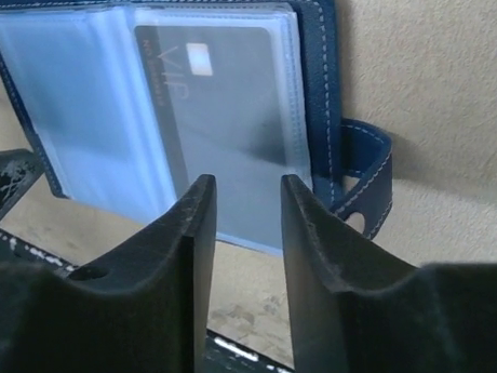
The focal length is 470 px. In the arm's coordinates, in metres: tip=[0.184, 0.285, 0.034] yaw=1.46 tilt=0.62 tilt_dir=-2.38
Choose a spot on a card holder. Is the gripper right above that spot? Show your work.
Card holder: at (64, 38)
Spot straight below the gripper: (270, 159)
Error right in the image ≈ -0.087 m
Error up in the image ≈ 0.031 m
Image right, in the arm's axes = (cos(yaw), sin(yaw)) = (cos(1.46), sin(1.46)) = (0.111, 0.994)
Image up, in the arm's axes = (-sin(yaw), cos(yaw)) = (-0.994, 0.111)
Move = error right × image right + error up × image up = -0.087 × (0.111, 0.994) + 0.031 × (-0.994, 0.111) = (-0.040, -0.083) m
Goal = tip + move = (0.184, 0.285) + (-0.040, -0.083) = (0.144, 0.202) m
Length of the move = √((-0.040)² + (-0.083)²) = 0.092 m
Lined up (within 0.02 m)? 0.092 ≥ 0.02, so no
